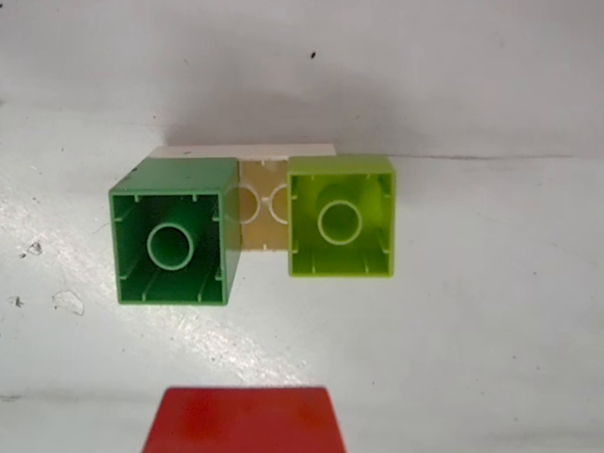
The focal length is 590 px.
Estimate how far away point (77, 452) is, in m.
0.26
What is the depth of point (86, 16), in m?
0.21
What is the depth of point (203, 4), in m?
0.21
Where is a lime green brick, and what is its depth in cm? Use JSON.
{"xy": [337, 187], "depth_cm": 17.9}
